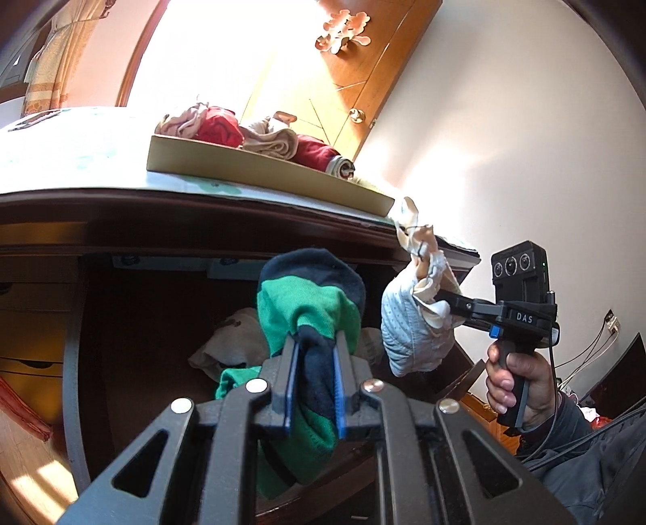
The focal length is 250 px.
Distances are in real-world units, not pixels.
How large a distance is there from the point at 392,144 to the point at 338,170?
84.5 cm

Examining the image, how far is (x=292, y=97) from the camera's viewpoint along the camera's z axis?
41.05 inches

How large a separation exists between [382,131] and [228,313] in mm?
1087

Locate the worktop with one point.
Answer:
(81,162)

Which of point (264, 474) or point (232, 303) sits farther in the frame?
point (232, 303)

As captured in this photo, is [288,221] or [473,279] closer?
[288,221]

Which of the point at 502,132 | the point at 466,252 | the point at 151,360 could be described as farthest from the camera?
the point at 502,132

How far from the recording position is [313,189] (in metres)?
0.25

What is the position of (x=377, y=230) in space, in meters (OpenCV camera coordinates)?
(0.069, -0.054, 0.276)

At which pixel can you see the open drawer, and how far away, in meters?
(170,307), 0.239 meters

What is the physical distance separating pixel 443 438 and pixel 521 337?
222mm

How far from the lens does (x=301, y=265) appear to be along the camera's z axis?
0.470 feet

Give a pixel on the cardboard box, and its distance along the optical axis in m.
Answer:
(259, 170), 0.203 m

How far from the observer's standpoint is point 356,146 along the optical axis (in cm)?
101.1

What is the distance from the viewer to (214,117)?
0.771 feet

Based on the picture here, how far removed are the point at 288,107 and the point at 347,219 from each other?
3.892ft

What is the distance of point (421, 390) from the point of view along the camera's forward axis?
1.012 ft

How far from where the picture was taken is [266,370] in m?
0.09

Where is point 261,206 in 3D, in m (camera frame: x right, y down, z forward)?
(-0.044, -0.056, 0.184)

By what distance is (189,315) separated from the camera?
0.25m
